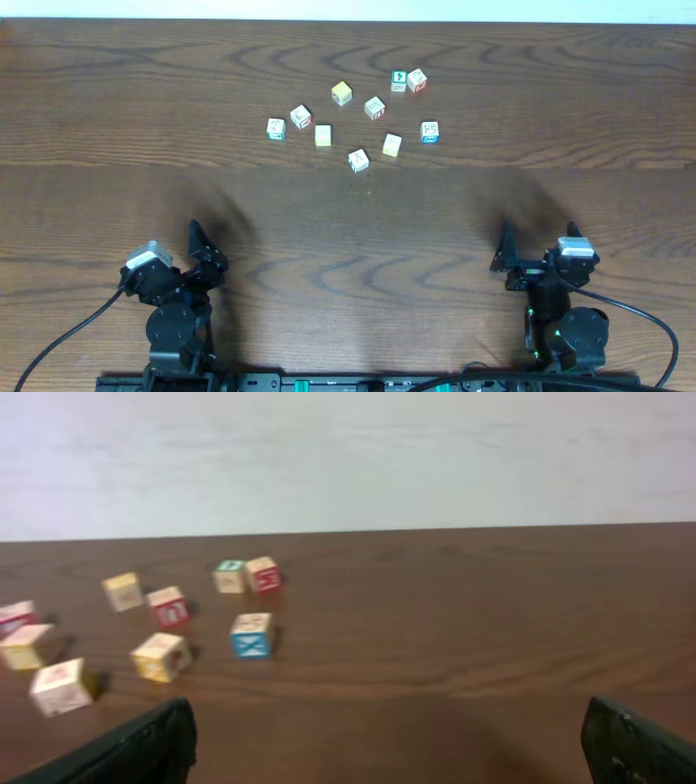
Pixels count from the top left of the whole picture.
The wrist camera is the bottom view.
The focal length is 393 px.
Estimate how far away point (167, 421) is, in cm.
52.0
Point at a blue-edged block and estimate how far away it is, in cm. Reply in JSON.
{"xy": [252, 640], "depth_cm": 35.7}
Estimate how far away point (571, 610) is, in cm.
41.8
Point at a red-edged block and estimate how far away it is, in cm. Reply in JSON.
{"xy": [169, 607], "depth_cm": 40.3}
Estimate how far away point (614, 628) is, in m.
0.390
